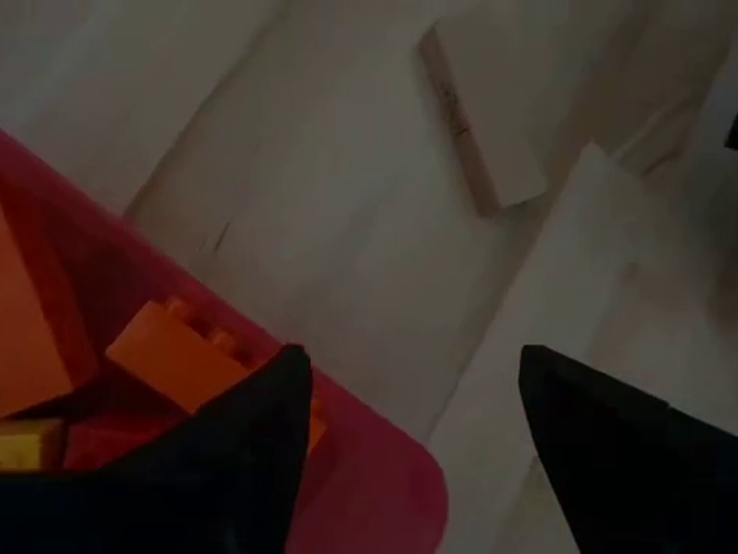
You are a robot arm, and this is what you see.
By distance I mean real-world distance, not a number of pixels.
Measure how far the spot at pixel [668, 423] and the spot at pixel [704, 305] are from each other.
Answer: About 20.7 centimeters.
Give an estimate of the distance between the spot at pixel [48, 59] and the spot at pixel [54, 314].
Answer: About 8.9 centimeters.
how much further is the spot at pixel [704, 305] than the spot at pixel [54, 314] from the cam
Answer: About 9.8 centimeters.
